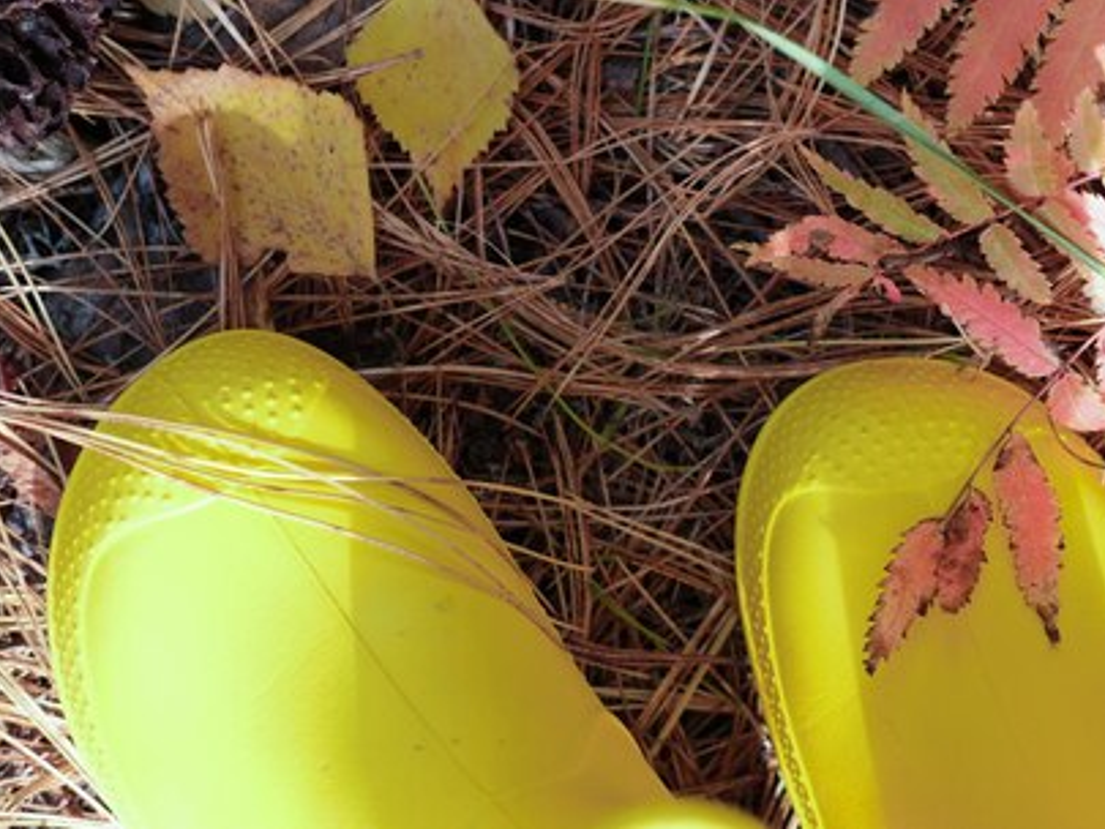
**Question:** Can you estimate how far the yellow leaf at (263, 167) is from the brown dried leaf at (964, 552) in m? Answer in JSON.
**Answer:** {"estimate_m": 0.152}

**Question:** Camera-to-red rowan leaf at (1010, 12) range in m? Answer in JSON.
**Answer:** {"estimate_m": 0.385}

**Question:** how far is it the red rowan leaf at (1010, 12) to the yellow birch leaf at (435, 77)
(in m) Answer in JSON.
**Answer:** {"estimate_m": 0.115}

**Question:** Range to the yellow birch leaf at (435, 77) in m? Answer in JSON.
**Answer:** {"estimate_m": 0.428}

**Question:** please estimate depth for the yellow leaf at (263, 167)
(in m) Answer in JSON.
**Answer:** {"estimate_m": 0.423}

